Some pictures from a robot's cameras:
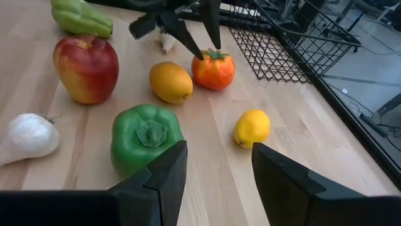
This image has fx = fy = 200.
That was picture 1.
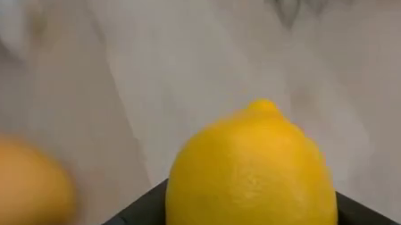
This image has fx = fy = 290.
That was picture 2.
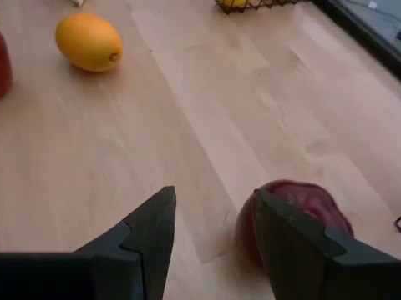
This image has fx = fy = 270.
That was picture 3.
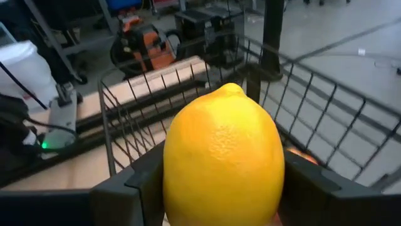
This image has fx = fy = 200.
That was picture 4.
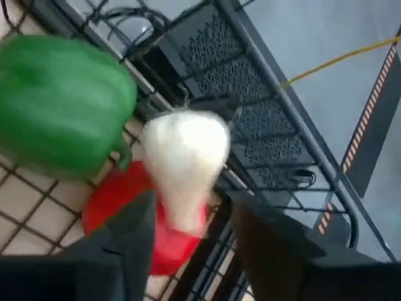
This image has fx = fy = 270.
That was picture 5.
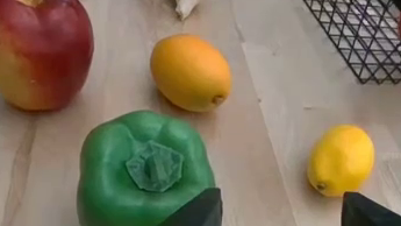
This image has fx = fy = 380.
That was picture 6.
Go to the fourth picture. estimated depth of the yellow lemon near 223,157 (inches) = 3
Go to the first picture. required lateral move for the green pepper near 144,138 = left
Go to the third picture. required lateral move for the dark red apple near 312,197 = right
